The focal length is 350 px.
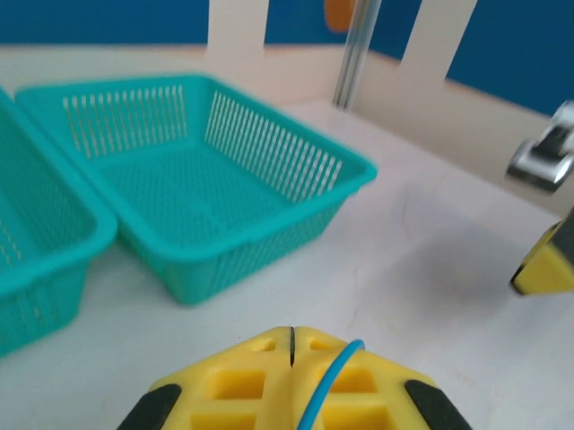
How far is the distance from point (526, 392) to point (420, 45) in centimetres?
68.0

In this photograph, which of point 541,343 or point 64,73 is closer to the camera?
point 541,343

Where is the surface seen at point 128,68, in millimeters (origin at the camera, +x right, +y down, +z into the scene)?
(-245, -225, 540)

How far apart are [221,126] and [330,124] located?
0.981 ft

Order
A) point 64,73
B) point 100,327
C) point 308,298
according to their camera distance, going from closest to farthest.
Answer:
point 100,327
point 308,298
point 64,73

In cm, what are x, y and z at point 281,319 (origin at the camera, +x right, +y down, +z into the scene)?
(-0.6, 9.8, 32.8)

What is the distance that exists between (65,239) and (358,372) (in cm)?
29.6

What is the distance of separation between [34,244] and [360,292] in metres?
0.33

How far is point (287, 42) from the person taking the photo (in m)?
0.72

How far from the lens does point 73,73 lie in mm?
494

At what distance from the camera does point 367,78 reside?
859mm

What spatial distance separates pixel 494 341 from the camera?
349 millimetres

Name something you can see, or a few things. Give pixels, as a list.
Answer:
- single blue cable [329,377]

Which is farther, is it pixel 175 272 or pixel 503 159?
pixel 503 159

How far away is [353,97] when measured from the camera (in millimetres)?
898

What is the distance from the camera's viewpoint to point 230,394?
71mm

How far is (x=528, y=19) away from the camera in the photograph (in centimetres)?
59.8

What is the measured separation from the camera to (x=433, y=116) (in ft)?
2.51
